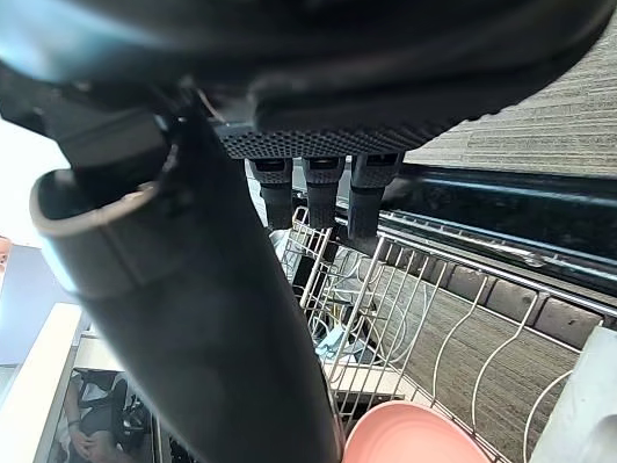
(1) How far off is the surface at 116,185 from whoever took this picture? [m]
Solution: around 0.053 m
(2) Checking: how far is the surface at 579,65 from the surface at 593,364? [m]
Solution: around 0.888 m
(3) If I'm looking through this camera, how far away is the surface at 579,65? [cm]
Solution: around 79.7 cm
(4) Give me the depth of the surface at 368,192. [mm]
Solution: around 151 mm
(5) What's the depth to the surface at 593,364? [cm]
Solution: around 16.4 cm
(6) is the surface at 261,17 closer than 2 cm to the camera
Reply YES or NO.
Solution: NO
